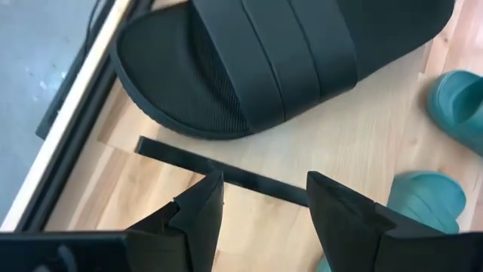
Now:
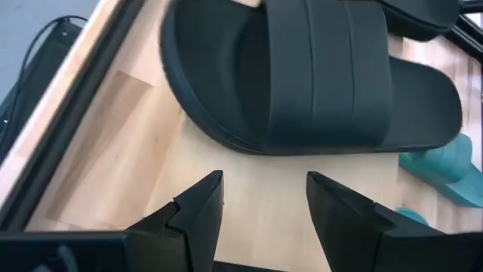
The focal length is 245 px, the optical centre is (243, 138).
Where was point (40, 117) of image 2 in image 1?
[91, 59]
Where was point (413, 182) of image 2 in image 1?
[455, 148]
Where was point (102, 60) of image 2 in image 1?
[139, 10]
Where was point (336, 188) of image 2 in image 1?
on the gripper
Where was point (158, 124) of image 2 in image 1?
hidden
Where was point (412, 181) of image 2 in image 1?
[453, 147]
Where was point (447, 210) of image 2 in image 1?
out of view
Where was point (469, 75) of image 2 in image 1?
out of view
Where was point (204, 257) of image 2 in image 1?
on the gripper
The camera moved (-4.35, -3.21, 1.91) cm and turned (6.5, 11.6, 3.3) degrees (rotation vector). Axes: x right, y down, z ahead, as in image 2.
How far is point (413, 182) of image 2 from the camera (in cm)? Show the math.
Same point in image 1: (455, 148)
Lens distortion: small
Corrected for the turn = (455, 148) rotated by (-6.5, -11.6, -3.3) degrees = (382, 163)
Parallax in x = 382 - 413 = -31 px
Pixels from centre = 382 - 243 = 139 px
Depth = (focal length * move right - pixels from centre * move ahead) / parallax = (245 * (-4.35) - 139 * 1.91) / (-31) = (-1065.75 - 265.49) / (-31) = -1331.24 / (-31) = 42.9 cm
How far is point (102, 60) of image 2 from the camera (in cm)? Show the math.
Same point in image 1: (139, 10)
Lens distortion: small
Corrected for the turn = (139, 10) rotated by (-6.5, -11.6, -3.3) degrees = (74, 39)
Parallax in x = 74 - 102 = -28 px
Pixels from centre = 74 - 243 = -169 px
Depth = (focal length * move right - pixels from centre * move ahead) / parallax = (245 * (-4.35) - (-169) * 1.91) / (-28) = (-1065.75 - (-322.79)) / (-28) = -742.96 / (-28) = 26.5 cm
